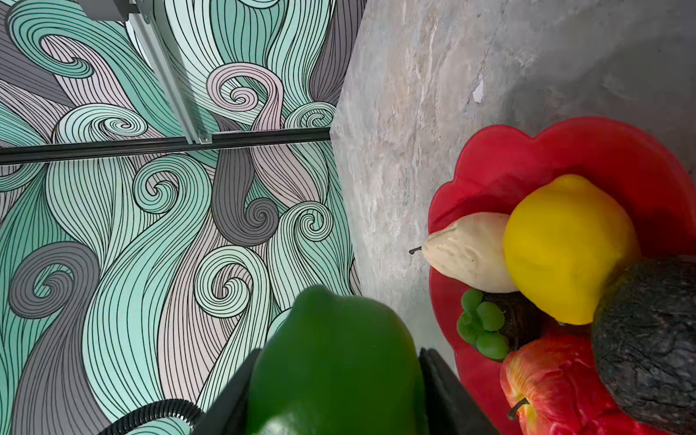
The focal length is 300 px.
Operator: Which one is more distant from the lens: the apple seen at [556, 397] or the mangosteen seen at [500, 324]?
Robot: mangosteen
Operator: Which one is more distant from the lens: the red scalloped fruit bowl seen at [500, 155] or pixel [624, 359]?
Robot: red scalloped fruit bowl seen at [500, 155]
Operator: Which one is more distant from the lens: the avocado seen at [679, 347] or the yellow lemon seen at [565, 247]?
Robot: yellow lemon
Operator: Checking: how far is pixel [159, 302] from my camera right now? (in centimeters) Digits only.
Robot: 71.6
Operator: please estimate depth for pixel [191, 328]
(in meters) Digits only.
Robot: 0.720
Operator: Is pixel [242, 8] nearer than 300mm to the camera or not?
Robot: no
